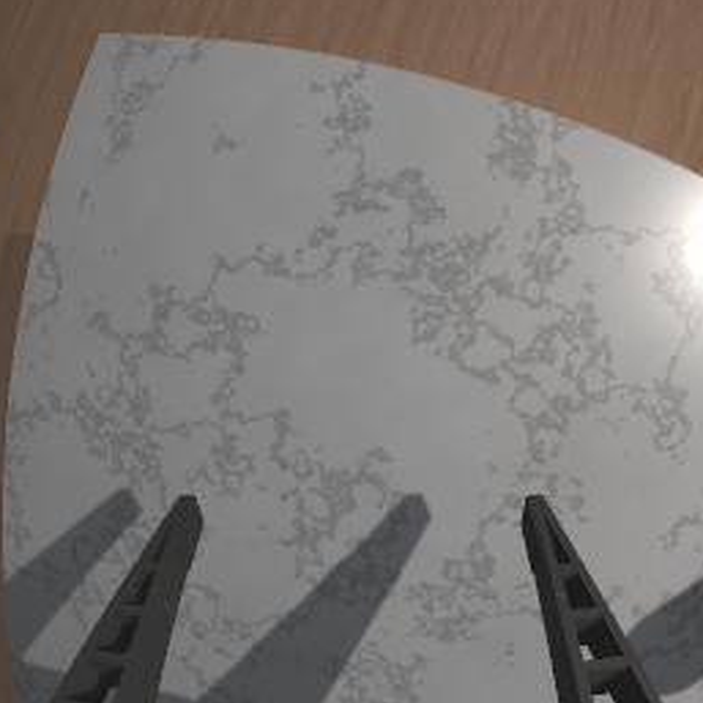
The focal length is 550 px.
need to line the fingers up with the surface at (231,614), which way, left or right?
left
Exercise: find the lateral displacement from the fingertips to the surface at (367,247). I need it in millimetres. Number only. Positive means right.
2
how much further does the gripper need to advance to be level with the surface at (231,526)
I need it in millimetres. Number only.
41
Please check if the fingers are aligned to the surface at (231,526) within 30 mm.
Nope.
49 mm forward along the gripper axis — would that still leave it short of the surface at (367,247)?
Yep.
